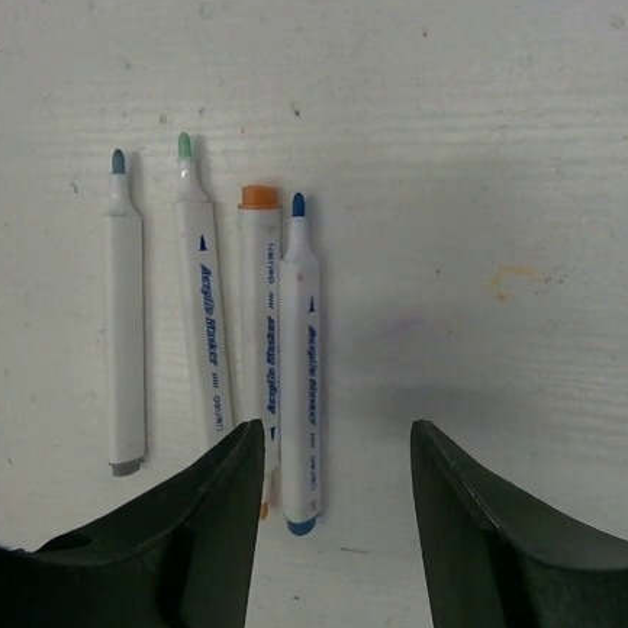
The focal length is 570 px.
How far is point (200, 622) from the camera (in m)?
0.085
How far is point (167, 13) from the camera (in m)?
0.170
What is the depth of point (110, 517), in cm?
8.7
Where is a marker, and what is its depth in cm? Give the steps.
Location: (298, 356)
Edge pixels: (300, 195), (300, 534)
Apparent size = 534 - 195 = 339 px
True size: about 11.0 cm
Depth = focal length * true size / apparent size = 570 * 11.0 / 339 = 18.5 cm
